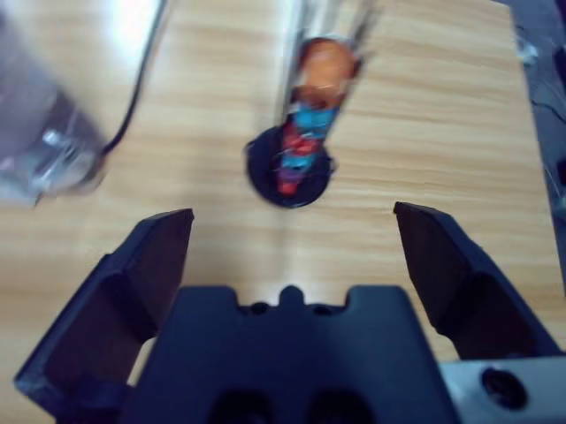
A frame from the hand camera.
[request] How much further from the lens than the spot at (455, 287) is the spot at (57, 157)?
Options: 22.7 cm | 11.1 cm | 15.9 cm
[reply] 15.9 cm
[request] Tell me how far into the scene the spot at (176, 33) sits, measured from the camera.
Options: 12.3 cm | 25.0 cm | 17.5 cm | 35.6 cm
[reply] 35.6 cm
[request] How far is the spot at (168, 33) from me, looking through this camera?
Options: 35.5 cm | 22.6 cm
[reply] 35.5 cm
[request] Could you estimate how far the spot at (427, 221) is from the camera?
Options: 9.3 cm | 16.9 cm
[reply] 9.3 cm
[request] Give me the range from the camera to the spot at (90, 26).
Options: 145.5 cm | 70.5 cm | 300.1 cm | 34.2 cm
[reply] 34.2 cm
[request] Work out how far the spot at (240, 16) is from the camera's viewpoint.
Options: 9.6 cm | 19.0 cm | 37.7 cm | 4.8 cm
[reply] 37.7 cm
